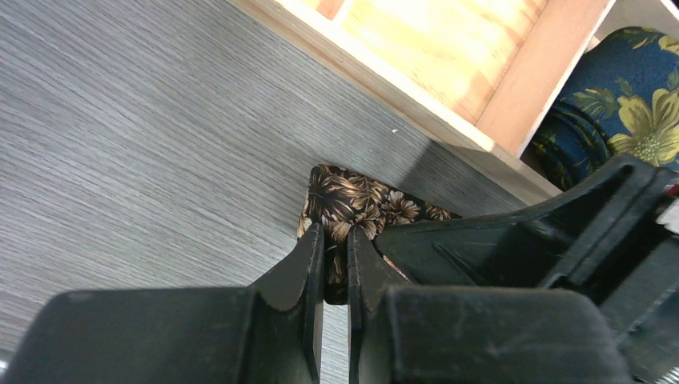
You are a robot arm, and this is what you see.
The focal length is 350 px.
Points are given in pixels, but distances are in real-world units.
Q1. Any idea how far pixel 370,285 is from pixel 474,135? Say it as you would aloud.
A1. Eleven centimetres.

Q2. What distance is there between pixel 480,231 and pixel 668,118? Say it as you would aloud.
A2. Eleven centimetres.

Q3. Give me the range from the camera to pixel 370,285. Say it as you would aloud.
A3. Eight centimetres.

Q4. Give the depth of pixel 474,135 relative to the camera. Say it as you would aloud.
A4. Sixteen centimetres.

Q5. What's the depth to pixel 480,231? Say it as you would aloud.
A5. Fifteen centimetres.

Q6. depth of pixel 668,118
Say it as you would aloud.
A6. Sixteen centimetres.

Q7. Find out if pixel 54,81 is farther than 8.9 centimetres from the camera
A7. Yes.

